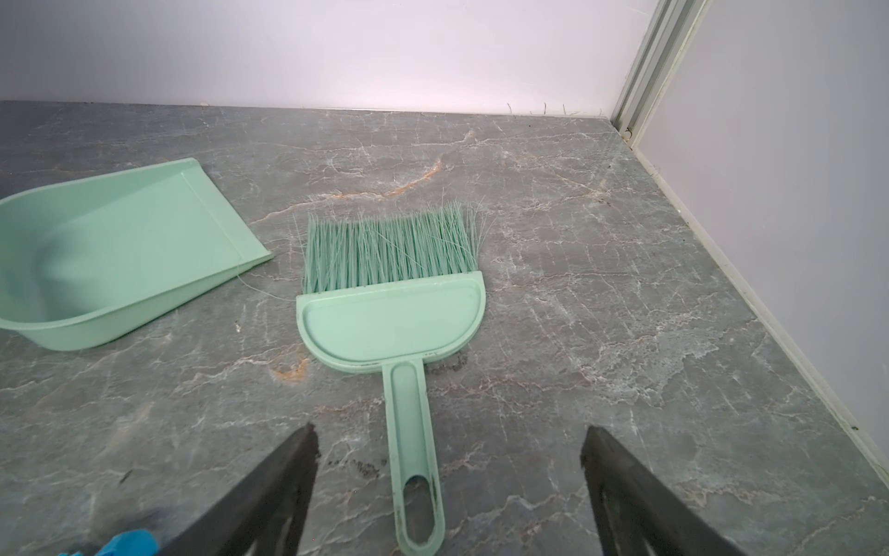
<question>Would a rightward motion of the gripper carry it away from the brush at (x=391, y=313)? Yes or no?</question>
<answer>yes</answer>
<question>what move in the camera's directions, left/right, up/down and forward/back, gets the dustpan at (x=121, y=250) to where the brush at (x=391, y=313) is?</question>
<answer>right: 19.8cm, down: 3.8cm and back: 2.4cm</answer>
